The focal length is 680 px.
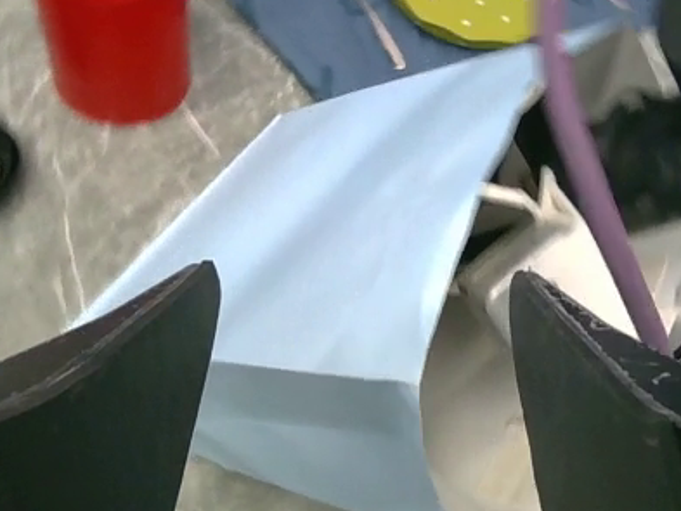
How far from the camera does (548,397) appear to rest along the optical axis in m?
0.111

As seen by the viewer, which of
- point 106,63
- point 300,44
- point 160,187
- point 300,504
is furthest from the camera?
point 300,44

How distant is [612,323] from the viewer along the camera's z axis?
0.754 feet

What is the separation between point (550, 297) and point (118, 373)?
0.236 feet

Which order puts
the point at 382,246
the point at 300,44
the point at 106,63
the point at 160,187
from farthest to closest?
the point at 300,44, the point at 160,187, the point at 106,63, the point at 382,246

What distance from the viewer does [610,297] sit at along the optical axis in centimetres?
22.9

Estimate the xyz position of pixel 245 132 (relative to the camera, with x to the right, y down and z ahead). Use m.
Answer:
(-0.078, -0.102, 0.560)

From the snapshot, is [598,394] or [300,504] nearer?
[598,394]

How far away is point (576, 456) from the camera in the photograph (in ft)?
0.311

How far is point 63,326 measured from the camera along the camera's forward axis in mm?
464

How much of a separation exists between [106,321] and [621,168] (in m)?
0.221

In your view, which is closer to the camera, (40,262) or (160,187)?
(40,262)

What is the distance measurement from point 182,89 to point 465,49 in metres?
0.275

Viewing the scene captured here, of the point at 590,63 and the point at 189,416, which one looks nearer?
the point at 189,416

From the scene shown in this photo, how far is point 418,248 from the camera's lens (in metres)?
0.223

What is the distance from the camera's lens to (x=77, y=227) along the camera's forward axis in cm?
49.7

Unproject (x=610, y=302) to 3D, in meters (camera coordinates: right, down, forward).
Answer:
(0.093, 0.016, 0.230)

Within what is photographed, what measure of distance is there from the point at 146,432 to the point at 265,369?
0.422 ft

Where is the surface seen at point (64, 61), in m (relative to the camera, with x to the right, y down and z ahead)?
(-0.197, -0.140, 0.490)

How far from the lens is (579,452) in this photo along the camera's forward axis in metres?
0.093

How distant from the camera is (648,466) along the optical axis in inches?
2.68

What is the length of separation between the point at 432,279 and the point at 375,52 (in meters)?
0.457

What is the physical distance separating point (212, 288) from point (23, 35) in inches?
20.34
